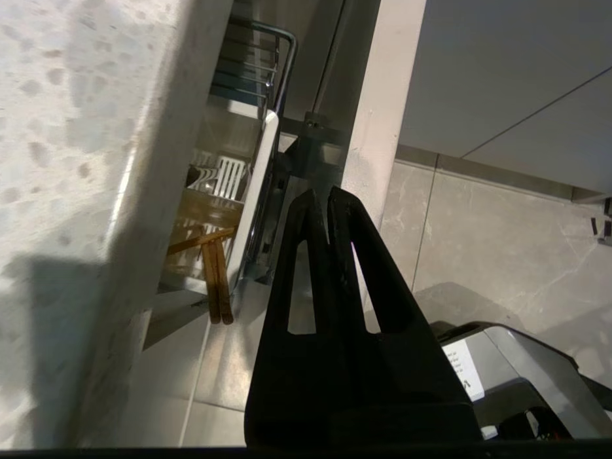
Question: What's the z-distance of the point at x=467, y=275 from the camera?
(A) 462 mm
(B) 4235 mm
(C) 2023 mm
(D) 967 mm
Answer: (D) 967 mm

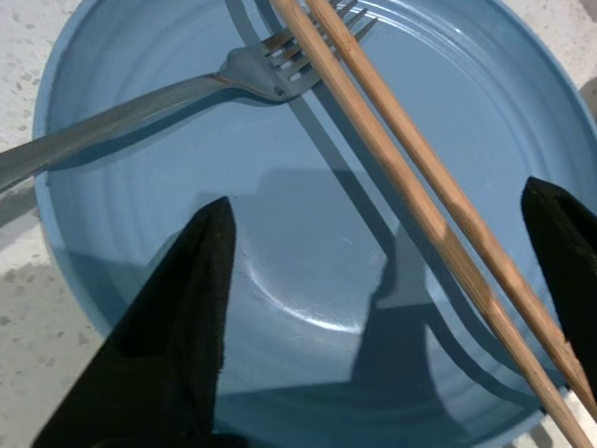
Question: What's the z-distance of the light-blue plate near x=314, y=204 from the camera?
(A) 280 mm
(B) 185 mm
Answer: (B) 185 mm

